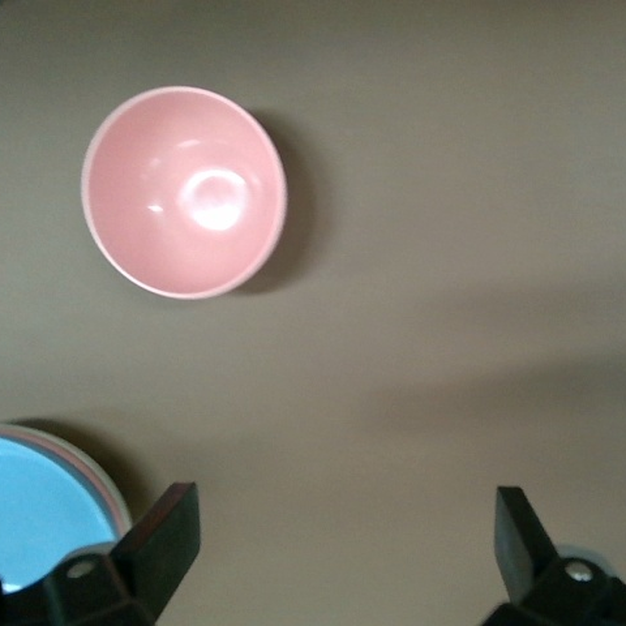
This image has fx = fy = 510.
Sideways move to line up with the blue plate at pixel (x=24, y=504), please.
28.3 cm to the left
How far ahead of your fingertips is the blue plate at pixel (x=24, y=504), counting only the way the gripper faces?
approximately 23.6 cm
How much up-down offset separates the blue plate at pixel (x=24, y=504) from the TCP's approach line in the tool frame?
12.3 cm down
